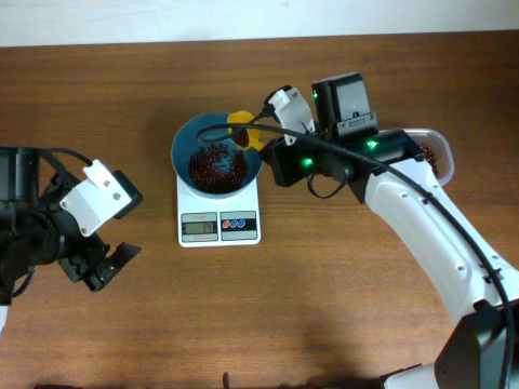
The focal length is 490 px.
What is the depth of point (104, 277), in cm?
57.4
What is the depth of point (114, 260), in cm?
57.4
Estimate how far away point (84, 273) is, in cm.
56.4
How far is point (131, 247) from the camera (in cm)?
59.5
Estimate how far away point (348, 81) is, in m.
0.588
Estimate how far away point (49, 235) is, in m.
0.513
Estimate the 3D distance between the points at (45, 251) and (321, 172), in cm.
37.1
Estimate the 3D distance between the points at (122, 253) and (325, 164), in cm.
28.7
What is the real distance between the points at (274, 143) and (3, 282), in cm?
43.3
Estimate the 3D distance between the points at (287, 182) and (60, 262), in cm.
32.7
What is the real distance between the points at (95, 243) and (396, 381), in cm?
42.2
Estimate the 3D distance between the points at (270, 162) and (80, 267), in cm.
35.3
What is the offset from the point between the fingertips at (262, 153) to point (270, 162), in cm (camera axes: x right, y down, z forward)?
1.1, 1.5, -2.2
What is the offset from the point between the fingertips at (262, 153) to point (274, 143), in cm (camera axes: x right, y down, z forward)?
0.9, -1.0, -7.7
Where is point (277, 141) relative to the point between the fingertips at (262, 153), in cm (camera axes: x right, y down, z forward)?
1.2, -1.2, -8.4
